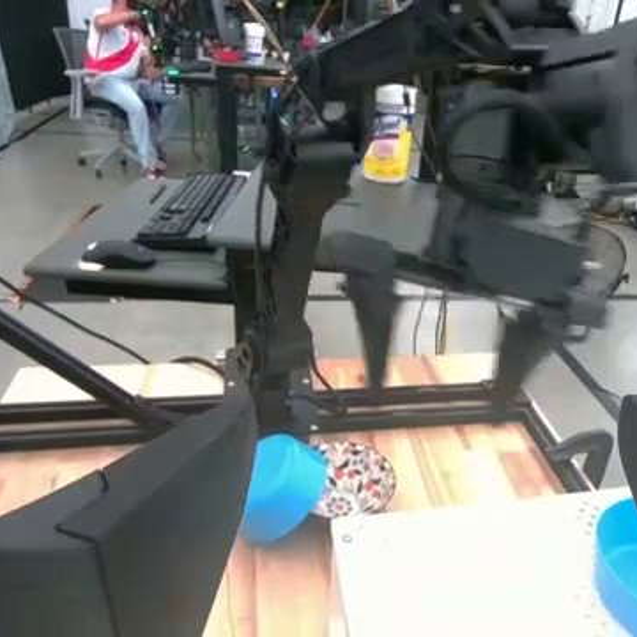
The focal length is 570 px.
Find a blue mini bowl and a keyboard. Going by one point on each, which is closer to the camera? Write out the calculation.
Blue mini bowl: at (289, 471), depth ≈ 58.6 cm
Keyboard: at (174, 230), depth ≈ 111.5 cm
Comparison: 58.6 < 111.5
Closer: blue mini bowl
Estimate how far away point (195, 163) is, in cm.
454.5
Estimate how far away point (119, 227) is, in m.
1.15
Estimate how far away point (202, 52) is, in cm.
386.3
